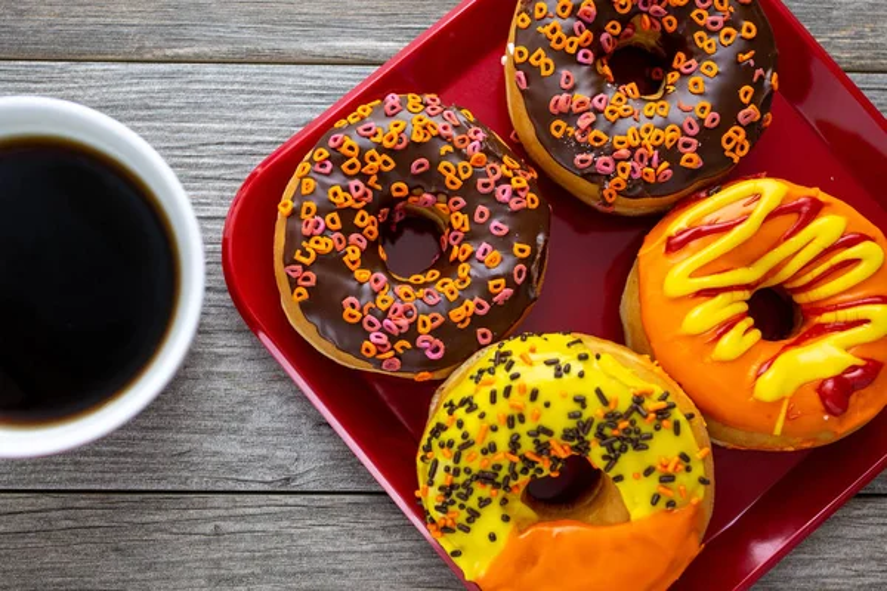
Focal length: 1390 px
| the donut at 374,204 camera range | 44.4 centimetres |
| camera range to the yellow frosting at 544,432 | 42.0 centimetres |
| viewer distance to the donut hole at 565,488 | 46.1 centimetres |
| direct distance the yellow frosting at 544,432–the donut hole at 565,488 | 4.8 centimetres |
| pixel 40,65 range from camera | 47.2 centimetres |
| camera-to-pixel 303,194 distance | 43.8 centimetres |
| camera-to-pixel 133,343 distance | 39.8 centimetres |
